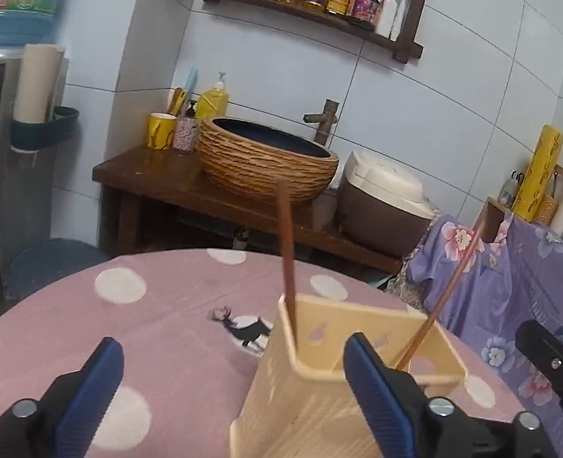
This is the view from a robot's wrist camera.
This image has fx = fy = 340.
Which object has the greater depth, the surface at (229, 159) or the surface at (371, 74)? the surface at (371, 74)
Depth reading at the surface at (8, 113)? 50.7 cm
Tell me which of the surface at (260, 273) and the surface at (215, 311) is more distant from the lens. the surface at (260, 273)
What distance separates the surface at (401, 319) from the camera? 25.5 cm
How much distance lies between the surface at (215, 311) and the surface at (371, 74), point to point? 98.5 cm
